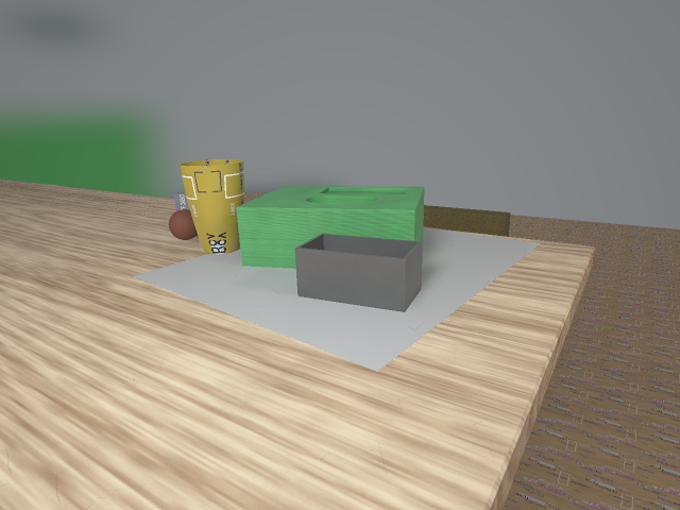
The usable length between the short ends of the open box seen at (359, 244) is 10.1 centimetres.
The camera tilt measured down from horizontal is 18°.
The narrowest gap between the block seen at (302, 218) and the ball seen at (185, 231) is 11.5 centimetres.
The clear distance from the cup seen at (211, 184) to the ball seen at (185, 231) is 3.5 centimetres.
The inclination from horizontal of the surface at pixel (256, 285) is 0°.
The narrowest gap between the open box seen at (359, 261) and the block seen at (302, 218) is 2.1 centimetres.
